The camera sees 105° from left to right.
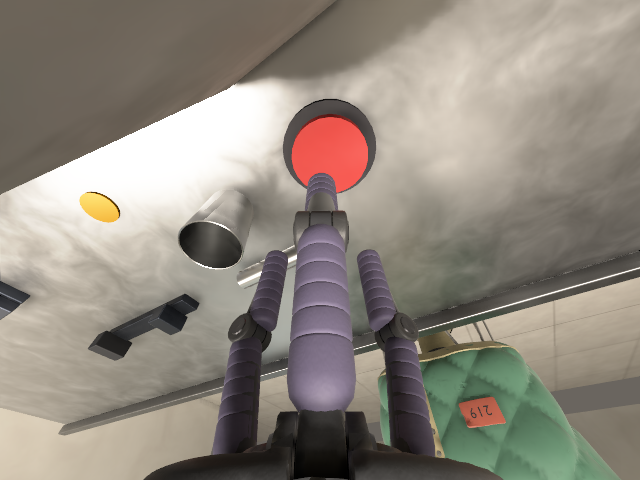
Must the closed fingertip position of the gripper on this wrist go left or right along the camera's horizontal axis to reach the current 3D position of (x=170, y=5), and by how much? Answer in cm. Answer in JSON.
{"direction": "left", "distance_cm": 2.5}

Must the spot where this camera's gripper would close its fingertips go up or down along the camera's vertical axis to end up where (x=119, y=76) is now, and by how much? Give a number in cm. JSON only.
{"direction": "up", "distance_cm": 3.7}

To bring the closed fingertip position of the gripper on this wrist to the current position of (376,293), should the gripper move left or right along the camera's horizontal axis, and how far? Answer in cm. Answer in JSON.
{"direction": "right", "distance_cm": 2.7}

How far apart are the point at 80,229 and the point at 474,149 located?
1.518 feet

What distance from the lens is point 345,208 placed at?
0.285 m

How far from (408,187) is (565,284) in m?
0.278

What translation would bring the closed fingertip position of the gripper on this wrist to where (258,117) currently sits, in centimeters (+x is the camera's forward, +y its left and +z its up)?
(9.2, 5.8, 11.8)

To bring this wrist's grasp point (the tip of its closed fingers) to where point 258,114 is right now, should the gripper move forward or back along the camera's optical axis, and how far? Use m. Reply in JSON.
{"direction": "forward", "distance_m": 0.091}

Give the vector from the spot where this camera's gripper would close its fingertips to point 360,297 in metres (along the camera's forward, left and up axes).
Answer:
(0.253, -0.063, -0.086)

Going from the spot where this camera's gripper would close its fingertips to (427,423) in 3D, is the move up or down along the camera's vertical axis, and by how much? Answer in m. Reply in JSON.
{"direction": "down", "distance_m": 0.056}

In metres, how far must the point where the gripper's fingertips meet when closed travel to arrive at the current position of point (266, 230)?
0.186

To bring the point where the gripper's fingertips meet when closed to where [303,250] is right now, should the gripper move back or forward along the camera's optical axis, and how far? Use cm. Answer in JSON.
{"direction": "back", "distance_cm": 6.8}

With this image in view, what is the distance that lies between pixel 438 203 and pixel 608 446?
15.830 ft

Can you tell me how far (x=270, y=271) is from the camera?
0.437 feet

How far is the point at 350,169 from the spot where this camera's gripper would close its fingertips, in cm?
12.4

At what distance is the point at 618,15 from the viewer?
181 mm

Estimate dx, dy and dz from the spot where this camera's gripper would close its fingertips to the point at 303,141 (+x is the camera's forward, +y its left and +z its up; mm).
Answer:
(82, 16, 91)

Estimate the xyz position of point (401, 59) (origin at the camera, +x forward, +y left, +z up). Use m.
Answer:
(0.198, -0.066, 0.146)

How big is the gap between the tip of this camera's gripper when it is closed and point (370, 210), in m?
0.169

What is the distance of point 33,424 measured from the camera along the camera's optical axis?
1788 mm
